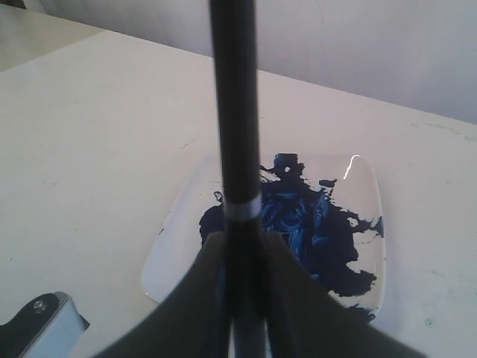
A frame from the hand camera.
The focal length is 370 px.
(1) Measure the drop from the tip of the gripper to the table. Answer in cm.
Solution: ~22.2 centimetres
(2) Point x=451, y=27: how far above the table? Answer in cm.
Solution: ~11.0 centimetres
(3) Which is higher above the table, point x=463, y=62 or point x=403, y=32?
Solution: point x=403, y=32
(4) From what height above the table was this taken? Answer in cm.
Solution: ~32.1 centimetres
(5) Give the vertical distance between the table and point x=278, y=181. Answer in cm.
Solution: ~0.0 centimetres
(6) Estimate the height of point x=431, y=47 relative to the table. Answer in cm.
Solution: ~7.6 centimetres
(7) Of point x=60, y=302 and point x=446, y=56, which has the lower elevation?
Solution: point x=446, y=56
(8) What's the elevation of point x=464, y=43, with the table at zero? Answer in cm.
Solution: ~8.9 centimetres
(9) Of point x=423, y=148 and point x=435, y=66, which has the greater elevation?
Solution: point x=435, y=66
